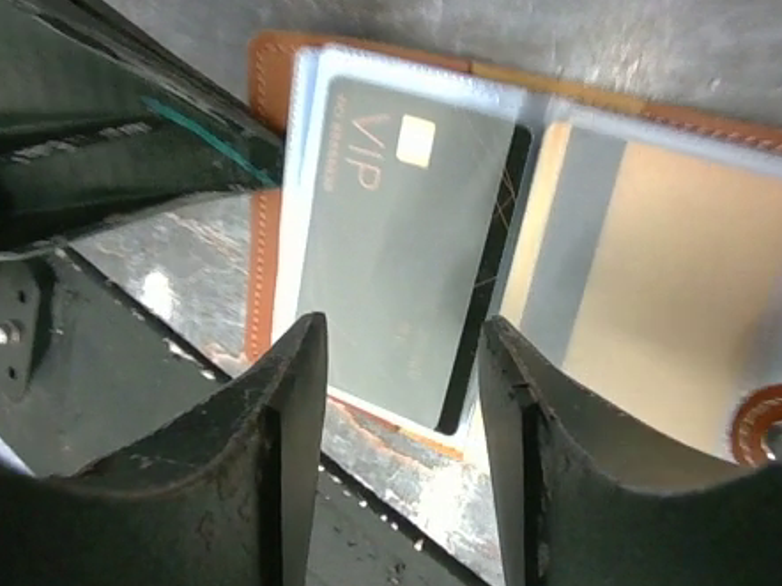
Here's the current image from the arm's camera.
What's the fingertip-to-target distance if the target is the dark grey VIP card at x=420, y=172? Round it. Write numbers in words.
Four centimetres
